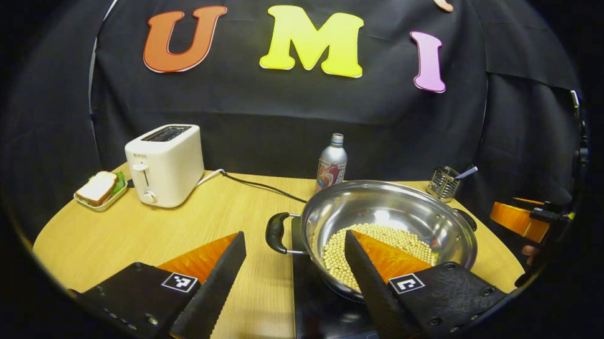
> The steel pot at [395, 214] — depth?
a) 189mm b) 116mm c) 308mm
c) 308mm
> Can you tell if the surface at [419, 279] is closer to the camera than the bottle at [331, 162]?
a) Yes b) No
a) Yes
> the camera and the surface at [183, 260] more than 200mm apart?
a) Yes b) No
b) No
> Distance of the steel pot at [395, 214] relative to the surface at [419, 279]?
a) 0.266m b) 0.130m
a) 0.266m
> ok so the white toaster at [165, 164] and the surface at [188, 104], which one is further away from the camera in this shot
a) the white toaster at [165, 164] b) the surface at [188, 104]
b) the surface at [188, 104]
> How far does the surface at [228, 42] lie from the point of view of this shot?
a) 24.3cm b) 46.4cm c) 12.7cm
b) 46.4cm
